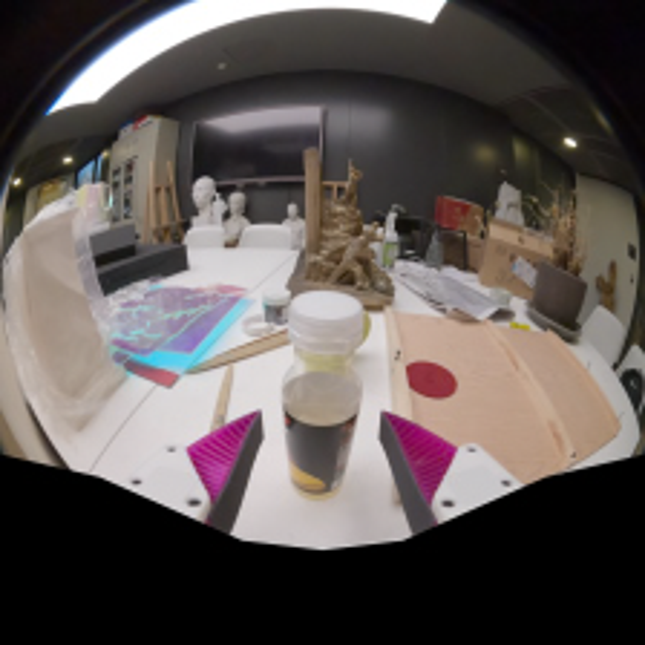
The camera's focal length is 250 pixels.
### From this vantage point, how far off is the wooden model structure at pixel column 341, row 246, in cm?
65.1 cm.

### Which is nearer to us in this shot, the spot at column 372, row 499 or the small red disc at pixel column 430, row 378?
The spot at column 372, row 499.

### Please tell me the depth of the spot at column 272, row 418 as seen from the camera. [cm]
28.8 cm.

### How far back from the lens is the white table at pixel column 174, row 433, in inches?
9.4 in.

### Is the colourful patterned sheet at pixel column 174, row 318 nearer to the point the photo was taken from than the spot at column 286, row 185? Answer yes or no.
Yes.

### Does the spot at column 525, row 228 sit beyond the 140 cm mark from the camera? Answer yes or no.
No.

